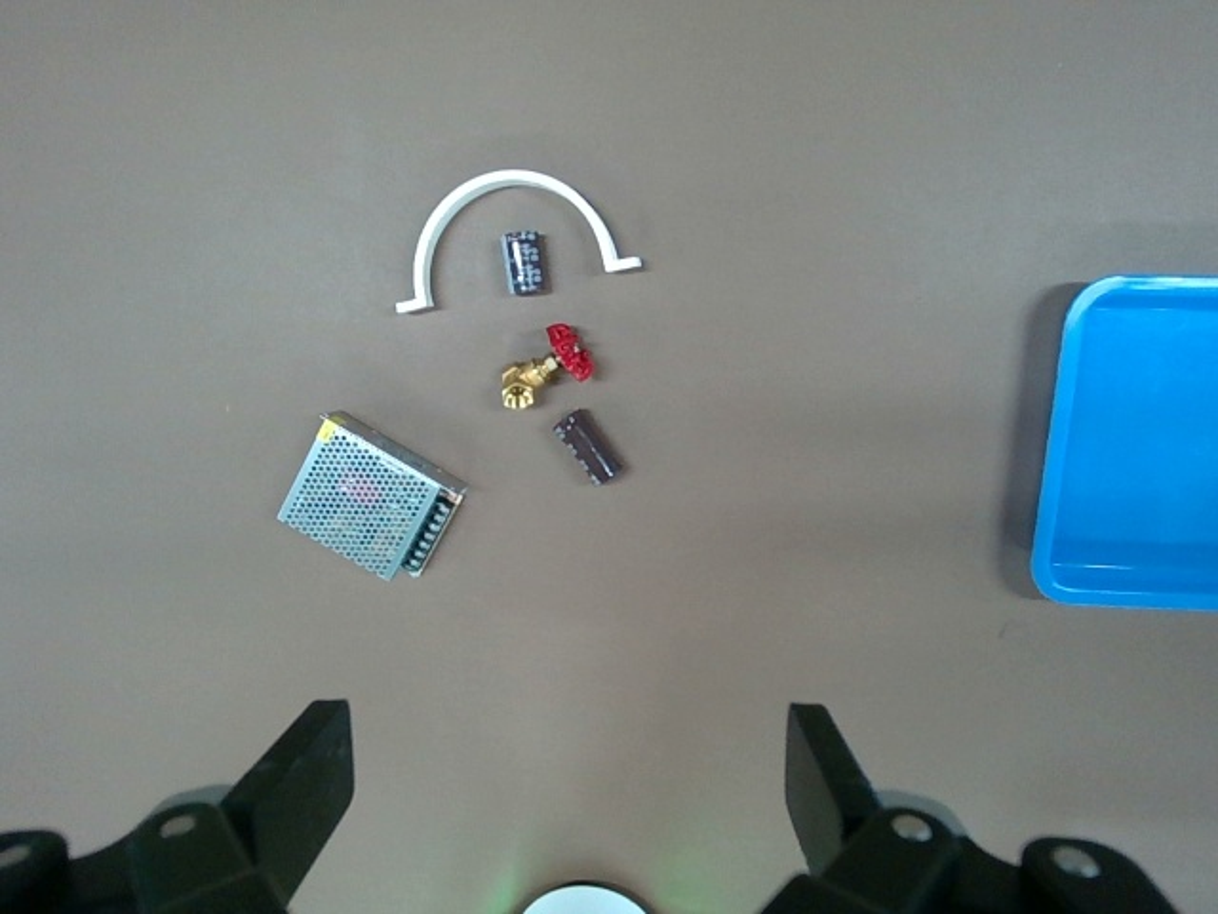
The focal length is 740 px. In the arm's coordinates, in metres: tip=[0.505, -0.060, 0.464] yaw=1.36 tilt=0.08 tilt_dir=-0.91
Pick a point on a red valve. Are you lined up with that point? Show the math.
Red valve: pixel (573, 357)
Where the gripper would land: (632, 453)
Offset right in the image ≈ -0.043 m
Offset up in the image ≈ 0.083 m
Image right, in the arm's axes = (cos(yaw), sin(yaw)) = (cos(1.36), sin(1.36)) = (0.209, 0.978)
Image up, in the arm's axes = (-sin(yaw), cos(yaw)) = (-0.978, 0.209)
Move = offset right × image right + offset up × image up = -0.043 × (0.209, 0.978) + 0.083 × (-0.978, 0.209) = (-0.090, -0.025) m
Goal = tip + move = (0.505, -0.060) + (-0.090, -0.025) = (0.415, -0.085) m
Distance to move = √((-0.090)² + (-0.025)²) = 0.093 m
Lined up (within 0.02 m)? 0.093 ≥ 0.02, so no
